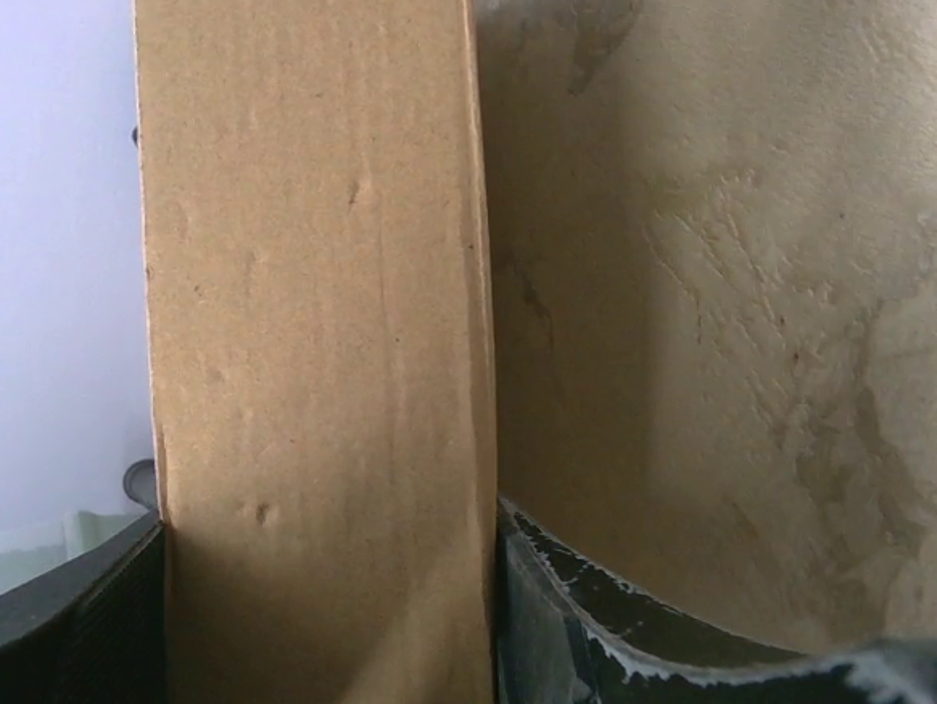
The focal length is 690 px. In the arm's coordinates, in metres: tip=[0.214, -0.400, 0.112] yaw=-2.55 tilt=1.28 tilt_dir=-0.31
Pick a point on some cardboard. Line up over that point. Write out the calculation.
Cardboard: pixel (311, 129)
Where the gripper would land: (663, 472)
Offset right in the picture ≈ 0.032 m, ignoring height (the point only appears left of the landing spot because of the viewpoint)
Offset up in the picture ≈ 0.064 m
Picture right, in the arm's axes = (cos(yaw), sin(yaw)) = (cos(-2.55), sin(-2.55)) = (-0.830, -0.558)
Picture up, in the arm's axes = (-sin(yaw), cos(yaw)) = (0.558, -0.830)
Move = offset right · picture right + offset up · picture up = 0.032 · (-0.830, -0.558) + 0.064 · (0.558, -0.830) = (0.009, -0.071) m
New position = tip + move = (0.214, -0.400) + (0.009, -0.071) = (0.223, -0.471) m
Distance to move = √(0.009² + (-0.071)²) = 0.072 m
Lined up already (within 0.02 m)? 0.072 ≥ 0.02, so no
